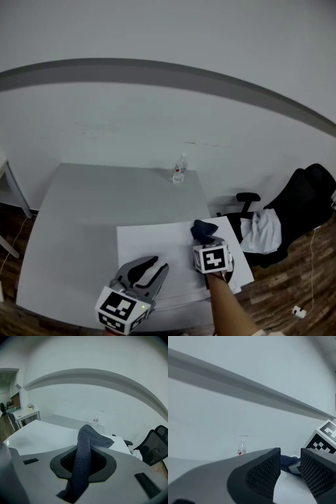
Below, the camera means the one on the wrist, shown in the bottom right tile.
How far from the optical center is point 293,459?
0.877 feet

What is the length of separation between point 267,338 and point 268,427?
1.012 meters

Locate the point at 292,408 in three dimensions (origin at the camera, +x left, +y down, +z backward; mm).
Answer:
(-566, -169, -1212)

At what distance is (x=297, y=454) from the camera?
51.46 inches

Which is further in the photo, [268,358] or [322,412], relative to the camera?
[322,412]

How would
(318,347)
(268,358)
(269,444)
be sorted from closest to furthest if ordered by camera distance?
(268,358) < (269,444) < (318,347)

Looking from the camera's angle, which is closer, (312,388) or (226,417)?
(226,417)

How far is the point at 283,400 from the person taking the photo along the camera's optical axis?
113.6 centimetres

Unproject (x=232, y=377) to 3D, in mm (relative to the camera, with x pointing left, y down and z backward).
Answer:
(196, -369, -805)

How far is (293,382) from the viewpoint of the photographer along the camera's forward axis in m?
0.990

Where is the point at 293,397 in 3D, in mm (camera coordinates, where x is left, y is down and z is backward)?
(-490, -271, -1003)

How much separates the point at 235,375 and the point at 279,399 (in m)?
0.607

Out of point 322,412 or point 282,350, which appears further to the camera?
point 322,412

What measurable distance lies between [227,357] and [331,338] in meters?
2.260

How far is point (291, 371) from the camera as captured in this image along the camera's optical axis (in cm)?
96.3

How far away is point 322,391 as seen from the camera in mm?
1382

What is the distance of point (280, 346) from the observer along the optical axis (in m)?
0.864

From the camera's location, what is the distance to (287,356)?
91.6 centimetres

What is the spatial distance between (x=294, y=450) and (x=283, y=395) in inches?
34.36

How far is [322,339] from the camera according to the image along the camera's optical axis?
1151 mm

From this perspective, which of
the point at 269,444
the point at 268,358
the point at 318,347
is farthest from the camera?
the point at 318,347

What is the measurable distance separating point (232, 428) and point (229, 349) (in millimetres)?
688

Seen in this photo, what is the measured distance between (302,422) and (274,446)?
2.111ft
